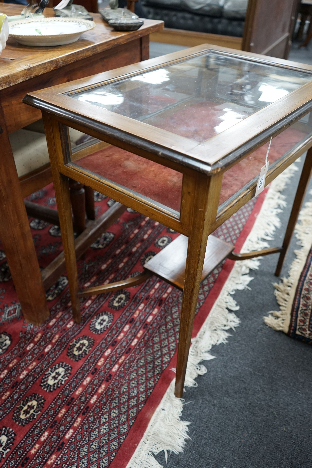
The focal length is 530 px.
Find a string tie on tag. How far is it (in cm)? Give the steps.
Pixel: (268, 150)
Edges: (265, 164), (271, 136)
Size in the image = sqrt((271 - 265)**2 + (164 - 136)**2) = 29 px
Physical size ~ 7.3 cm
Distance = focal length * physical size / size in the image = 530 * 7.3 / 29 = 133.4 cm
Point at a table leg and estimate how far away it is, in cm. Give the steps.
Pixel: (195, 264)
Edges: (176, 395), (208, 178)
Size in the image = sqrt((208 - 176)**2 + (395 - 178)**2) = 219 px
Physical size ~ 56.5 cm
Distance = focal length * physical size / size in the image = 530 * 56.5 / 219 = 136.7 cm
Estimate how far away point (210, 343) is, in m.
1.94
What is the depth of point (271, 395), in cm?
178.7
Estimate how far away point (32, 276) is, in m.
1.88
